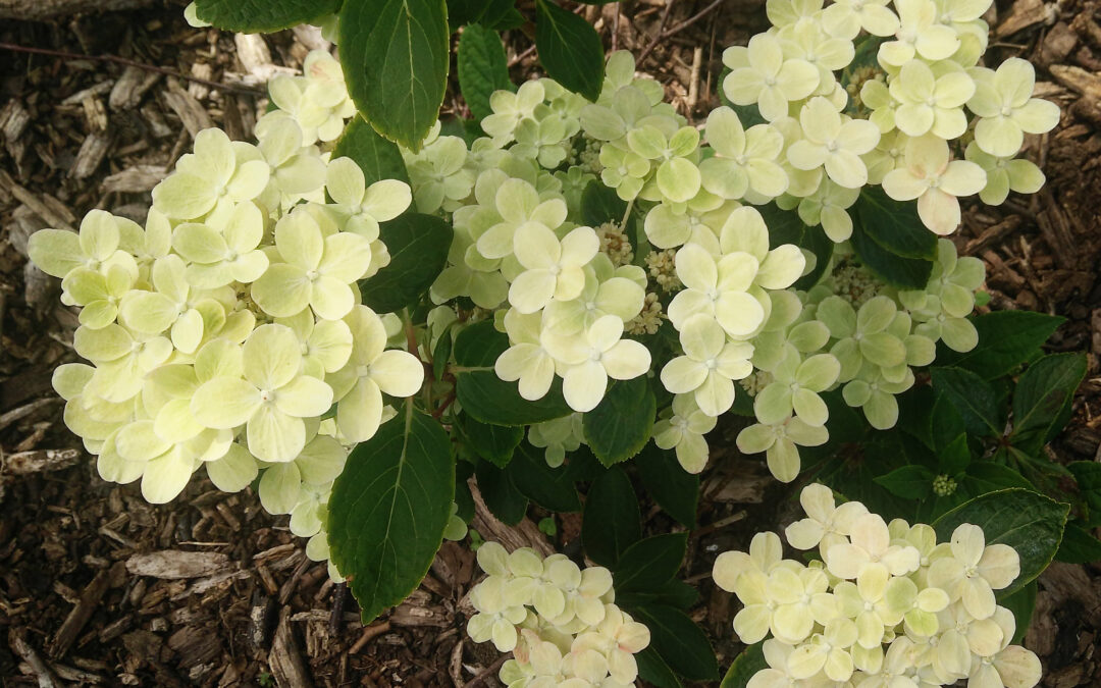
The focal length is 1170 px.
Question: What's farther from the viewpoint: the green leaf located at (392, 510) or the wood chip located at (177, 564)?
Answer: the wood chip

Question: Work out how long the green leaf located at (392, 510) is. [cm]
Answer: approximately 7.4 cm

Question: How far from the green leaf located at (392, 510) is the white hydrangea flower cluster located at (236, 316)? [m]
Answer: approximately 0.089 m

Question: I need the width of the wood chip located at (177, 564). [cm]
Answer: approximately 1.4 cm

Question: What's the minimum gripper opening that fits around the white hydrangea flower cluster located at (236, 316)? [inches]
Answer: approximately 5.0 in

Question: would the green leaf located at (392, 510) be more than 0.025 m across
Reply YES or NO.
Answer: YES

